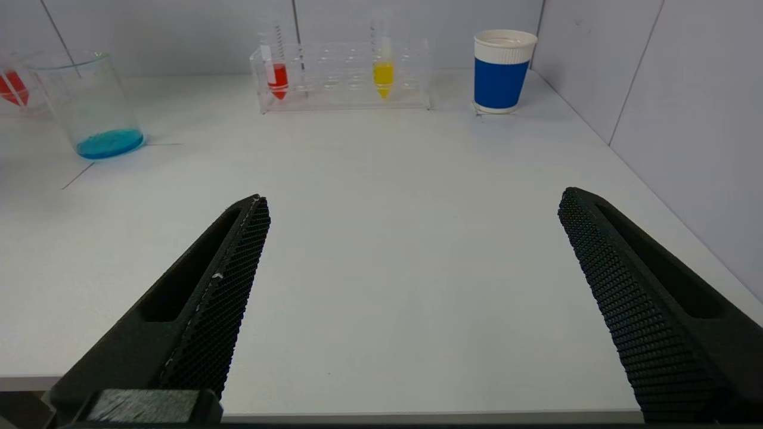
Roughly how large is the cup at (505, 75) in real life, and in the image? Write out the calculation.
Actual span: about 10.9 cm
Endpoints: (505, 113), (506, 30)
Span in the image = sqrt((506 - 505)^2 + (113 - 30)^2) = 83 px
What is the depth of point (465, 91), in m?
0.589
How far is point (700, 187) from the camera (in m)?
0.322
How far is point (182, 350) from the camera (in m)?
0.072
